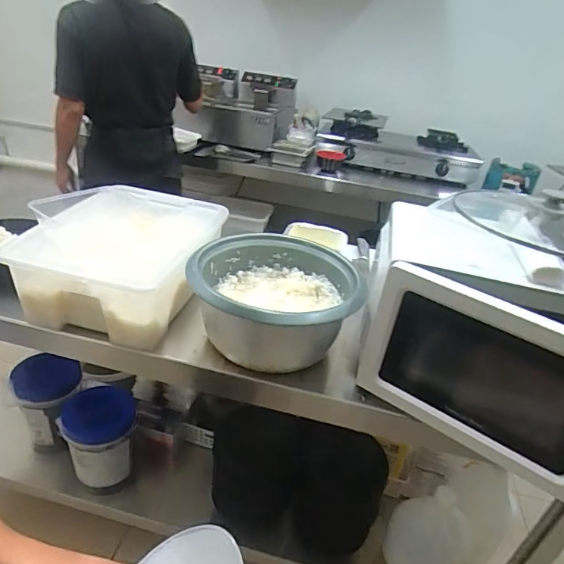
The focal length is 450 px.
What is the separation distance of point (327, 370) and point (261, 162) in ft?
3.959

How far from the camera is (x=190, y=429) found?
1216 millimetres

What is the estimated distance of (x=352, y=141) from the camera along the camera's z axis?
5.869 feet

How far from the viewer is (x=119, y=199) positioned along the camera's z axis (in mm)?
920

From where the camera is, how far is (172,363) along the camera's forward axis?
751mm

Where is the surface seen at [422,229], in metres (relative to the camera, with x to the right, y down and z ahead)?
(0.271, -0.100, 0.870)

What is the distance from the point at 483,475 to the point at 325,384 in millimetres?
547

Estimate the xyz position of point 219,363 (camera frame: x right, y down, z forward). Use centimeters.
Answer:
(-10.6, 13.8, 74.9)

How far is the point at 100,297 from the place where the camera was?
27.41 inches

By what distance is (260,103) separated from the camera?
6.693 ft

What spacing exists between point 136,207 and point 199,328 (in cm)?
28.8

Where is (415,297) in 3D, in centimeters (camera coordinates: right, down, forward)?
(18.1, 2.1, 60.6)

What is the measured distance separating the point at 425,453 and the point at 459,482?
0.096 metres

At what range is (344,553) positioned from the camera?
3.171 ft

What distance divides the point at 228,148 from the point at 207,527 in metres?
1.694

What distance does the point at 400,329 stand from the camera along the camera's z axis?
0.653m

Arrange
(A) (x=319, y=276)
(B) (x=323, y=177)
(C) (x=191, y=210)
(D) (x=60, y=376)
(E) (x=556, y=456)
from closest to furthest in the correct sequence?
(E) (x=556, y=456), (A) (x=319, y=276), (C) (x=191, y=210), (D) (x=60, y=376), (B) (x=323, y=177)

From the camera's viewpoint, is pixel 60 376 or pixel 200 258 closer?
pixel 200 258

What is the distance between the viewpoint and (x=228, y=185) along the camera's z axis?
6.781 feet

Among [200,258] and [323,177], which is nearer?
[200,258]

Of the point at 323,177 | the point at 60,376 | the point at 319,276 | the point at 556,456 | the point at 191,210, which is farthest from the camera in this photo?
the point at 323,177

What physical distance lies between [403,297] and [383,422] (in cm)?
22.3

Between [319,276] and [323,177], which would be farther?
[323,177]
